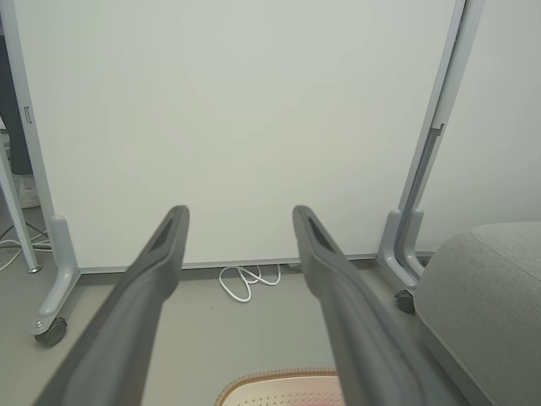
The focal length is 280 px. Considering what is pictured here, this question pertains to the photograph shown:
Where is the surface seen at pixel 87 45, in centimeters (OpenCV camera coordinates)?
(-37.7, -32.6, 52.1)

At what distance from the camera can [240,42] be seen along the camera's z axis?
58.4 centimetres

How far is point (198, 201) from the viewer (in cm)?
72.3

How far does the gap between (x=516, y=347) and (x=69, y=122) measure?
0.938m

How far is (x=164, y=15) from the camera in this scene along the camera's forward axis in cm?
53.0

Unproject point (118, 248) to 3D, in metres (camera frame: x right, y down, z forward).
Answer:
(-0.419, 0.126, 0.730)

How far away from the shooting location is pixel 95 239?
2.317 ft

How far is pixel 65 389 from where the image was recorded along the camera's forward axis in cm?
4.8

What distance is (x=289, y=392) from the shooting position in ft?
1.545

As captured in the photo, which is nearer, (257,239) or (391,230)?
(257,239)

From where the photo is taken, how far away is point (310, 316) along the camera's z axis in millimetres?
772

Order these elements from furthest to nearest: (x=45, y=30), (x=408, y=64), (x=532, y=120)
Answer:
(x=532, y=120)
(x=408, y=64)
(x=45, y=30)

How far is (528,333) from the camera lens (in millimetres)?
430

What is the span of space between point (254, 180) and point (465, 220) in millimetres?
740

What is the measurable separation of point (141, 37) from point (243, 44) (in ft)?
0.703

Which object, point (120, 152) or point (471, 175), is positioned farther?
point (471, 175)

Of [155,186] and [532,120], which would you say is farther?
[532,120]

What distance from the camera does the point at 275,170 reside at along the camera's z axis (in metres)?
0.732

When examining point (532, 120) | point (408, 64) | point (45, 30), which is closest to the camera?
point (45, 30)

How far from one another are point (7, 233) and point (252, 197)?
100.7 cm

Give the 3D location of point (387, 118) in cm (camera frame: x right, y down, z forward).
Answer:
(30.9, -22.3, 73.9)

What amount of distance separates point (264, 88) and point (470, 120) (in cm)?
59.9

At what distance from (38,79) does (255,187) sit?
54.5cm
